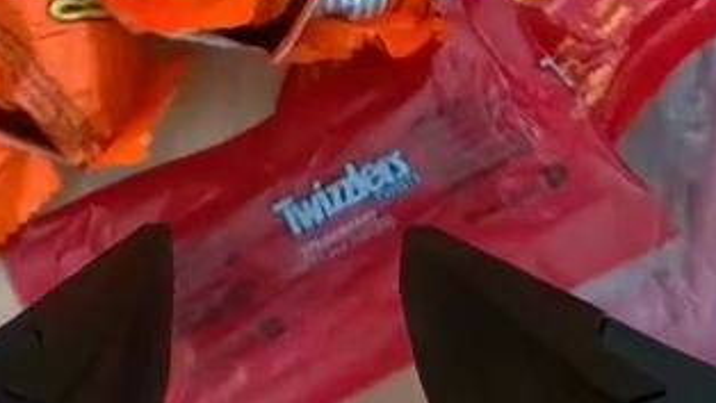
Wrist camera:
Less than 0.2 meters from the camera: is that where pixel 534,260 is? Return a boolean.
True

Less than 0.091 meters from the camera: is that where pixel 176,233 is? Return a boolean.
False

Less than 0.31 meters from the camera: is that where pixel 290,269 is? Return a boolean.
True

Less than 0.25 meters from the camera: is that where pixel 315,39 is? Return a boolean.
True

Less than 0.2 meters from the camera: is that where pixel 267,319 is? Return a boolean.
True

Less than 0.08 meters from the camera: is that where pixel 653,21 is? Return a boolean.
False

